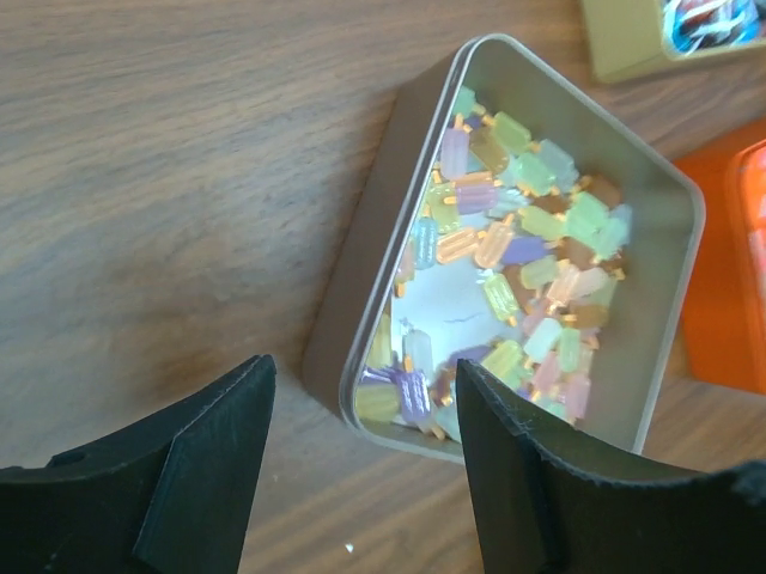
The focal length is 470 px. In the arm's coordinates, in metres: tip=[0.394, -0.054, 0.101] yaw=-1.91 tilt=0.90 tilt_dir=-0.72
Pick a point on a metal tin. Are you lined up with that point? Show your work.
Metal tin: at (360, 264)
Spot straight below the gripper: (296, 336)
Gap right in the picture ≈ 0.022 m
Gap up in the picture ≈ 0.035 m
Picture right, in the arm's axes = (cos(yaw), sin(yaw)) = (cos(-1.91), sin(-1.91)) = (-0.333, -0.943)
Picture up, in the arm's axes = (-sin(yaw), cos(yaw)) = (0.943, -0.333)
Move = gap right * picture right + gap up * picture up = 0.022 * (-0.333, -0.943) + 0.035 * (0.943, -0.333) = (0.026, -0.032) m
New position = tip + move = (0.394, -0.054) + (0.026, -0.032) = (0.420, -0.086) m
Length of the move = sqrt(0.026^2 + (-0.032)^2) = 0.041 m
Lined up (within 0.02 m)? 0.041 >= 0.02, so no
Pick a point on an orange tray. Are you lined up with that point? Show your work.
Orange tray: at (730, 275)
Spot straight below the gripper: (296, 336)
Gap right in the picture ≈ 0.296 m
Gap up in the picture ≈ 0.031 m
Picture right, in the arm's axes = (cos(yaw), sin(yaw)) = (cos(-1.91), sin(-1.91)) = (-0.333, -0.943)
Picture up, in the arm's axes = (-sin(yaw), cos(yaw)) = (0.943, -0.333)
Move = gap right * picture right + gap up * picture up = 0.296 * (-0.333, -0.943) + 0.031 * (0.943, -0.333) = (-0.069, -0.289) m
New position = tip + move = (0.394, -0.054) + (-0.069, -0.289) = (0.325, -0.343) m
Length of the move = sqrt((-0.069)^2 + (-0.289)^2) = 0.297 m
Lined up (within 0.02 m)? 0.297 >= 0.02, so no
